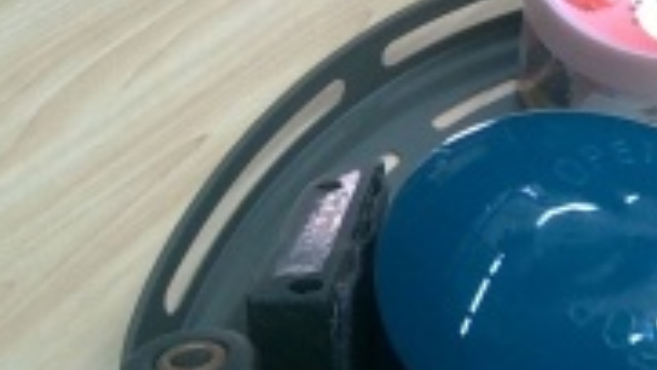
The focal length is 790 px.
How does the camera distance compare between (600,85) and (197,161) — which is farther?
(197,161)

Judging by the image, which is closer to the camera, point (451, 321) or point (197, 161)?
point (451, 321)

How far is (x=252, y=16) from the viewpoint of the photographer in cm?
38.2

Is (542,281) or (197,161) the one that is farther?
(197,161)

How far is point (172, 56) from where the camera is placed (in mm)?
372

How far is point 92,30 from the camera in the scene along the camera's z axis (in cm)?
38.7

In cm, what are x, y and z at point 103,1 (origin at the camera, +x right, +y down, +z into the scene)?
(-10.3, -8.6, 39.7)

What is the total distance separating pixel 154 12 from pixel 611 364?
35.0 cm

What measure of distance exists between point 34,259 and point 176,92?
0.09m

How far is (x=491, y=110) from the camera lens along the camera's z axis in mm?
332

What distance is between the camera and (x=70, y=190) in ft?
1.11

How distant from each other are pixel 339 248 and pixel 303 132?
0.801 feet

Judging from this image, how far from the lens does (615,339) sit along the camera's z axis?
0.07 metres

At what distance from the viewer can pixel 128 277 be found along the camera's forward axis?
31.1 cm

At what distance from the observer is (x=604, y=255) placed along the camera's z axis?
73mm

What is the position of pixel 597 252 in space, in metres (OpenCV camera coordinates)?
(0.026, 0.007, 0.073)

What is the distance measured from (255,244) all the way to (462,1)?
132 mm

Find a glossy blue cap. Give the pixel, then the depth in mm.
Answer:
(637, 295), 71 mm
